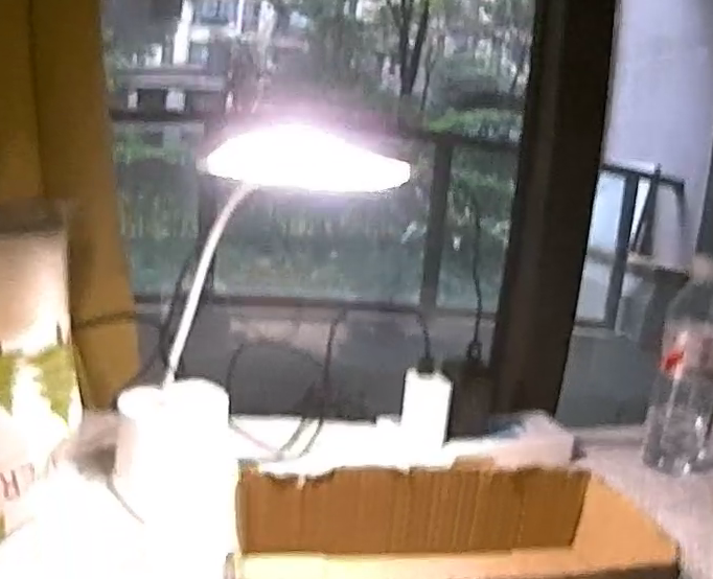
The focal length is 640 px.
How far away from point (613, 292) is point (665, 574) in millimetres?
2145

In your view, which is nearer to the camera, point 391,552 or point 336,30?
point 391,552

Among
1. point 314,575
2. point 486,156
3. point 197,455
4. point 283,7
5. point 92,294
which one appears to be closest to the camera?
point 314,575

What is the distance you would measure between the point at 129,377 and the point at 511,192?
0.466 metres

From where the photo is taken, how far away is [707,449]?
25.66 inches

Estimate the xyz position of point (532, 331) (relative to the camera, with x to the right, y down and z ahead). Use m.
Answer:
(0.197, 0.043, 0.700)

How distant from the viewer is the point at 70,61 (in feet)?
1.548

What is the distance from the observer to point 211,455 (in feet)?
1.586

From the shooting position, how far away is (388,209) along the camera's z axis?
71.7 centimetres

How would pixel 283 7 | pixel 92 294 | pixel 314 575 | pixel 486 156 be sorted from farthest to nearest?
pixel 486 156 > pixel 283 7 > pixel 92 294 > pixel 314 575

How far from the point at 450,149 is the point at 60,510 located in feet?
1.777

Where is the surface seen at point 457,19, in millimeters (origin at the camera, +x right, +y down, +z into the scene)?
(111, -312, 679)

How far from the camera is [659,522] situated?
48.9 centimetres

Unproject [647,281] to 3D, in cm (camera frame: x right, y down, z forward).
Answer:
(109.8, -6.7, 226.3)

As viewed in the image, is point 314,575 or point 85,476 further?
point 85,476

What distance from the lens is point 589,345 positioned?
7.176 feet

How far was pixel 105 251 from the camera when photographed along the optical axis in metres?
0.537

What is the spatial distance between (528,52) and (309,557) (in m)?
0.591

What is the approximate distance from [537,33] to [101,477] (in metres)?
0.641

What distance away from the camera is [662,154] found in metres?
2.185

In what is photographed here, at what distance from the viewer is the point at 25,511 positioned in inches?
14.88

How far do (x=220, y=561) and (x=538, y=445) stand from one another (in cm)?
33.1
